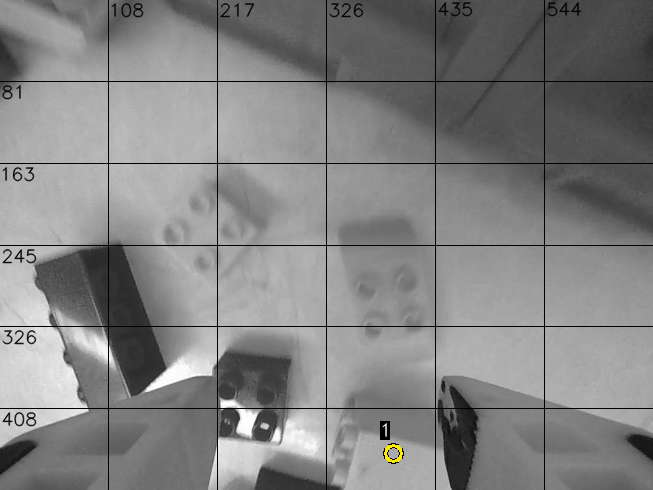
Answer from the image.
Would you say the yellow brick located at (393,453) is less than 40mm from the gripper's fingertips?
No.

